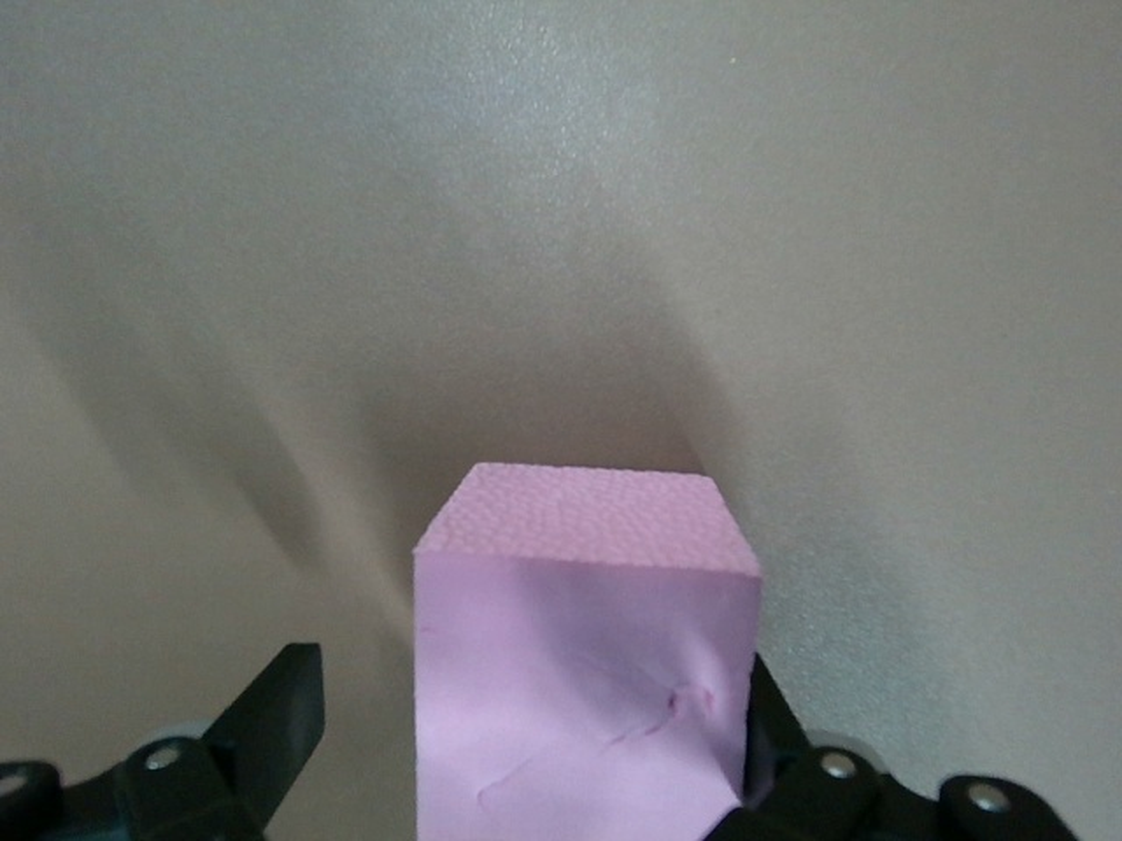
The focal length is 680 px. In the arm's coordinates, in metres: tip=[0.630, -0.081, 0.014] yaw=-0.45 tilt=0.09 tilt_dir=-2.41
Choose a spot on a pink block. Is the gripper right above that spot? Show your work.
Pink block: at (589, 596)
Where the gripper would land: (523, 684)
Offset right in the picture ≈ 0.017 m
Offset up in the picture ≈ 0.041 m
Picture right, in the arm's axes = (cos(yaw), sin(yaw)) = (cos(-0.45), sin(-0.45)) = (0.900, -0.435)
Picture up, in the arm's axes = (-sin(yaw), cos(yaw)) = (0.435, 0.900)
Move = offset right · picture right + offset up · picture up = 0.017 · (0.900, -0.435) + 0.041 · (0.435, 0.900) = (0.033, 0.030) m
Goal = tip + move = (0.630, -0.081) + (0.033, 0.030) = (0.663, -0.051) m
Distance to move = √(0.033² + 0.030²) = 0.045 m
Lined up (within 0.02 m)? 0.045 ≥ 0.02, so no
